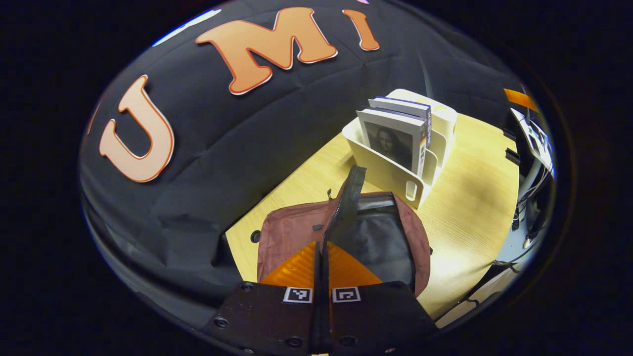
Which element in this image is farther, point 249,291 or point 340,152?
point 340,152

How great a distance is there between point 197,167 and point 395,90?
728 mm

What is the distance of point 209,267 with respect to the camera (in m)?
0.412

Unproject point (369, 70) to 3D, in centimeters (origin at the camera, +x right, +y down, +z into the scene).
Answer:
(24.1, -55.5, 50.4)

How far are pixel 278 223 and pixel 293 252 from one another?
0.094 meters

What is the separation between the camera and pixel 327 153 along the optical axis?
25.55 inches

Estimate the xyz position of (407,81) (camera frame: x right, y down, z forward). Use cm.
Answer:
(57.3, -70.1, 67.0)

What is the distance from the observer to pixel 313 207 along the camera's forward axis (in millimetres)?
385

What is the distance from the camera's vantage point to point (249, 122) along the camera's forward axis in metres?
0.395

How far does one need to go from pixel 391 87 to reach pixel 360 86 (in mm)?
294

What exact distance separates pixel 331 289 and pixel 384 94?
93.6 centimetres

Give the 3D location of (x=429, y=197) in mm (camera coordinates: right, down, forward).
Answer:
(318, 52, 355)

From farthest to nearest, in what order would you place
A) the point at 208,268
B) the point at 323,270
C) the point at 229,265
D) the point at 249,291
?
1. the point at 229,265
2. the point at 208,268
3. the point at 323,270
4. the point at 249,291

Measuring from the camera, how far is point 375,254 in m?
0.303

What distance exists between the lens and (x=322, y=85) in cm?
44.5

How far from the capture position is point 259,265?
12.67 inches

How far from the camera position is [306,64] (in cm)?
35.2

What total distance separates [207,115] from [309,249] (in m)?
0.411

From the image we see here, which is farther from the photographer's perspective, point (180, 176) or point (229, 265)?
point (229, 265)

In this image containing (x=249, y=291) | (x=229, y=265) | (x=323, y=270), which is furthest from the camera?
(x=229, y=265)

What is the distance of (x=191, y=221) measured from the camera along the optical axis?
439mm

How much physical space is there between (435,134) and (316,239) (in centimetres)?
43.4

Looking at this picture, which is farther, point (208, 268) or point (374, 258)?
point (208, 268)
